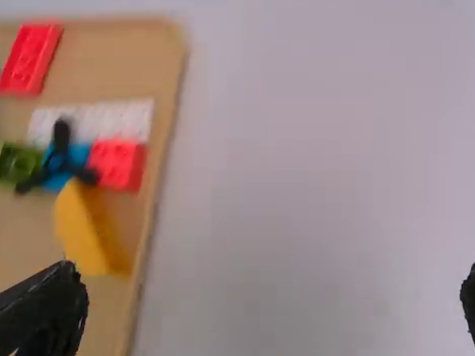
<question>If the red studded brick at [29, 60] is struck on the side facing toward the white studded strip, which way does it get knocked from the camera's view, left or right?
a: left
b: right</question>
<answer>a: left</answer>
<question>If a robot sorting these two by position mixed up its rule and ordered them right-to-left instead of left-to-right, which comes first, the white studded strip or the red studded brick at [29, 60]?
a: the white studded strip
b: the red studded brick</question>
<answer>a: the white studded strip</answer>
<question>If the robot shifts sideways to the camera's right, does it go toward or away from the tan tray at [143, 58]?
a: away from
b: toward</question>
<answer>a: away from</answer>
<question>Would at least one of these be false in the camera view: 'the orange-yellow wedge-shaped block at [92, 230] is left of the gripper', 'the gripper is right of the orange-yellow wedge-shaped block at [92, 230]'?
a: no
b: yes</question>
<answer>a: no</answer>
